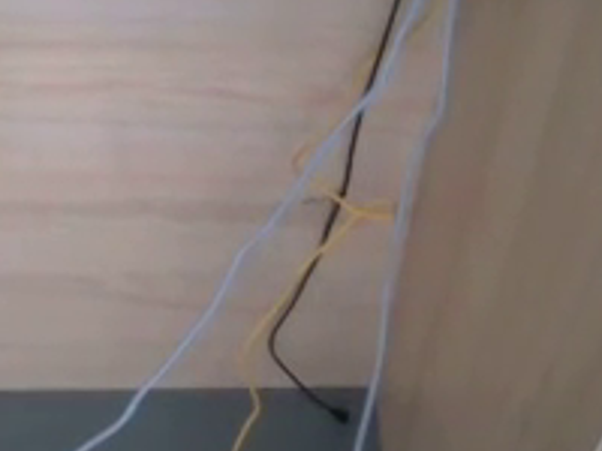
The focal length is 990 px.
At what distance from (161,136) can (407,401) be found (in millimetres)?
374

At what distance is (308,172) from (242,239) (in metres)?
0.120

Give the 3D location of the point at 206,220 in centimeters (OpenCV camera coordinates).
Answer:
(-9.6, 0.0, 107.6)

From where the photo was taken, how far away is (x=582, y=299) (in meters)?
0.582

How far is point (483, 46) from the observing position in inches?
31.73

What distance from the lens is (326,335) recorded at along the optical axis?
1196 mm

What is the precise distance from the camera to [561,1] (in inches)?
25.01

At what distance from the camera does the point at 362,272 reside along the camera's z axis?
3.701ft

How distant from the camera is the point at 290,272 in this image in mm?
1135

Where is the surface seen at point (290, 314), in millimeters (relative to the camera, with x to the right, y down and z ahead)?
(-8, 108, 1173)

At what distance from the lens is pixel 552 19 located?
65.3 centimetres

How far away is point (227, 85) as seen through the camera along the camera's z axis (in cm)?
96.2

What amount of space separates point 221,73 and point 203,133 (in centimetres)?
7.3

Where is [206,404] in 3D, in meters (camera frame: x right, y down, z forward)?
(-0.113, 0.227, 1.249)

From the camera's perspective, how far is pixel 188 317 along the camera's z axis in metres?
1.180

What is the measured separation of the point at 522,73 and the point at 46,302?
0.658 meters

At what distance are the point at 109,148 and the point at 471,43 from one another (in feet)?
1.231

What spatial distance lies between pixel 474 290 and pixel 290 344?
42.6 centimetres
